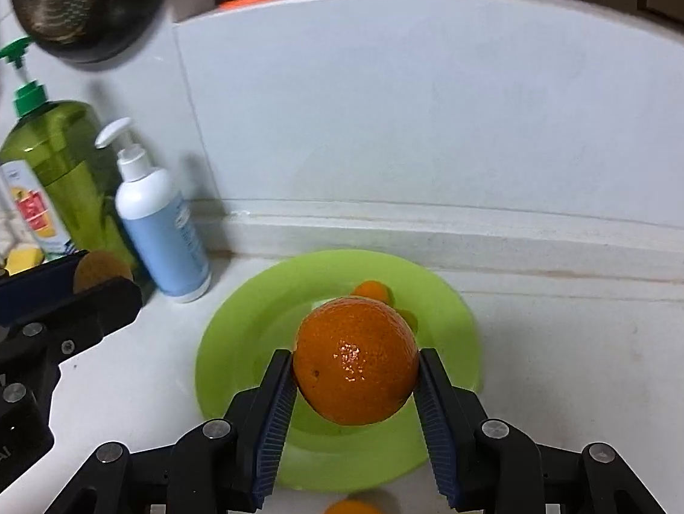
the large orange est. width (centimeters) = 4
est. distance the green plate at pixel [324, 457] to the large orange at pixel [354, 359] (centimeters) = 16
